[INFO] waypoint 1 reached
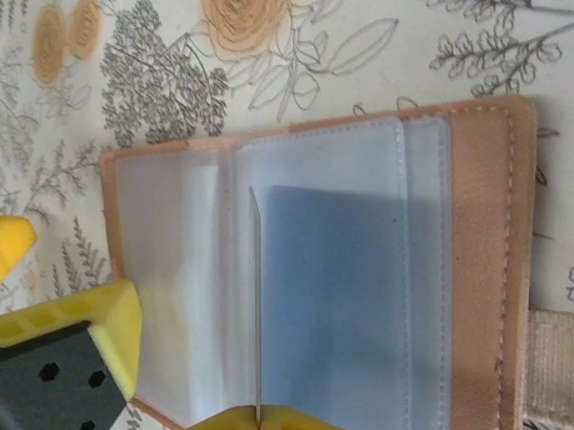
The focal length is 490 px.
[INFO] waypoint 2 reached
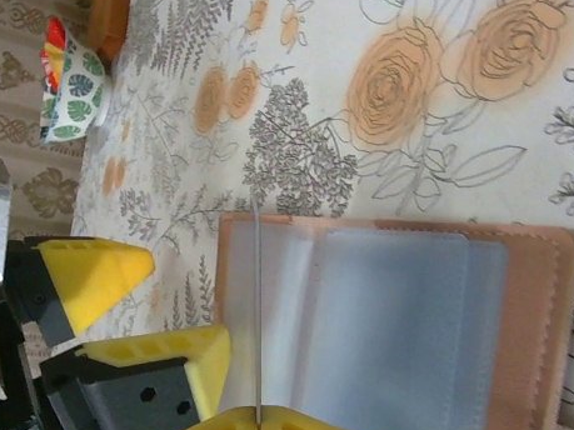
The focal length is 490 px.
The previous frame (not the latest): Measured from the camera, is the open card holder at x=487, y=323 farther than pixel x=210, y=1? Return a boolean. false
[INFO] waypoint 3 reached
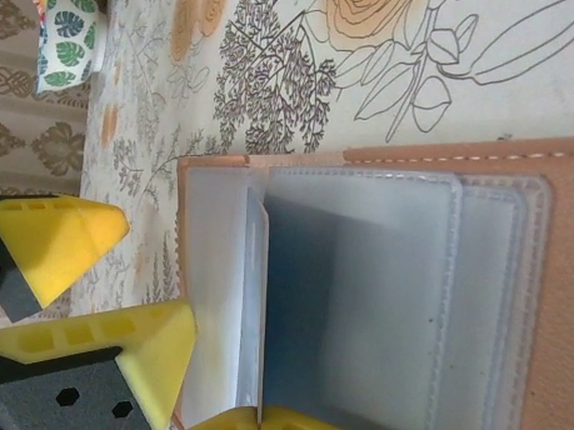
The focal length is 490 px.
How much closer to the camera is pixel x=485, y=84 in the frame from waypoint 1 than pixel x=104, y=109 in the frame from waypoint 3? 12.8 in
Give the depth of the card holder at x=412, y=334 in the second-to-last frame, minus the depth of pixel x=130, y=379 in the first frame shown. -1.0 in
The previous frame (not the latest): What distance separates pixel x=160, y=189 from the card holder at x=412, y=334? 9.4 in
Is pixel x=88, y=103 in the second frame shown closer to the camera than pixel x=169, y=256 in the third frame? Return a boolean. false
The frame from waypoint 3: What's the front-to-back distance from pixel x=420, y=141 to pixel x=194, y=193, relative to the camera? 3.4 in
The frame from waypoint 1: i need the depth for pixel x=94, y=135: 8.5 in
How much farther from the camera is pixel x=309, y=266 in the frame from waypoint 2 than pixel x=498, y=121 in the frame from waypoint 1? 2.9 in
